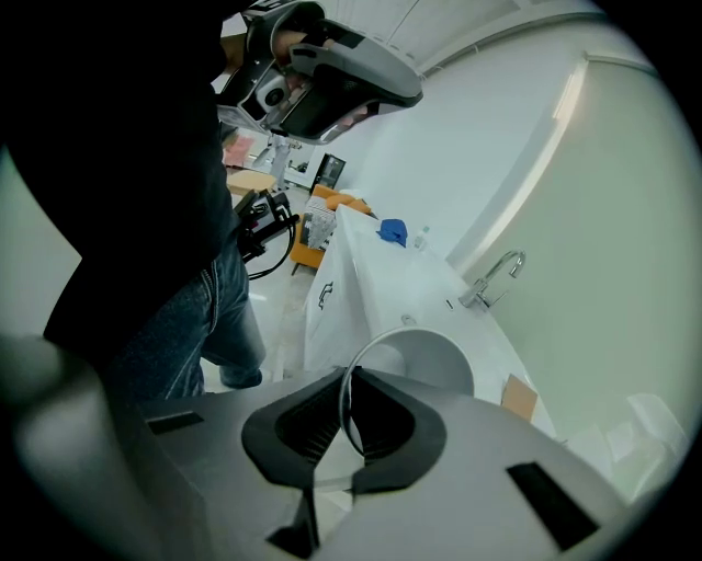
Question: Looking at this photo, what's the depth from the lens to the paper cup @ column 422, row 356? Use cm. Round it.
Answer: Approx. 12 cm

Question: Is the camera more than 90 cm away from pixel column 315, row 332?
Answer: Nope

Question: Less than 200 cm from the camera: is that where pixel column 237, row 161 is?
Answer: Nope

